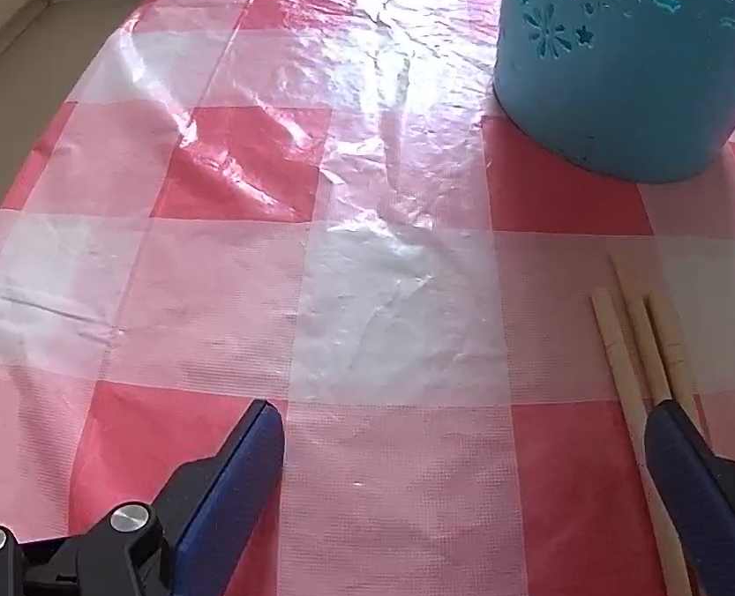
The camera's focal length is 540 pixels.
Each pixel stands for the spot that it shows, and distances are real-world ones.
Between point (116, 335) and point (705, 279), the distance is 7 inches.
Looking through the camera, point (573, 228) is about 6 inches away.
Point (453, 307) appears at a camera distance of 6 inches.
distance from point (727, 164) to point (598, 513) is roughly 6 inches
